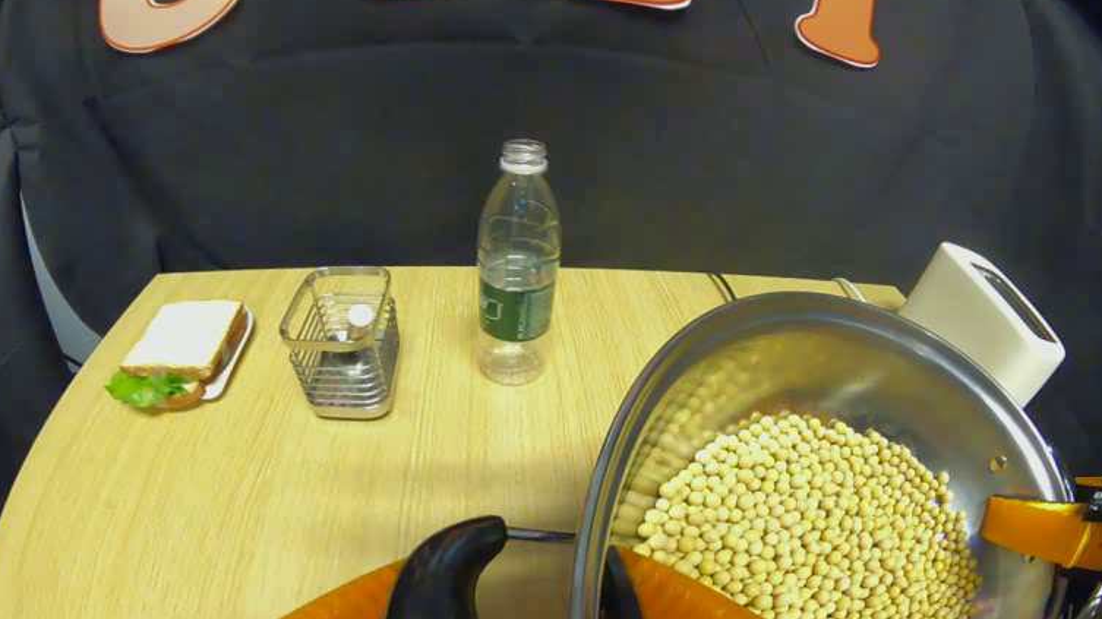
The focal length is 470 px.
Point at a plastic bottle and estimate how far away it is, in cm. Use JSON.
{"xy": [520, 229], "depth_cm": 30.7}
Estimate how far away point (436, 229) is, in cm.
57.0
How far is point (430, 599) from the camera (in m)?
0.09
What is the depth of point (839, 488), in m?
0.16
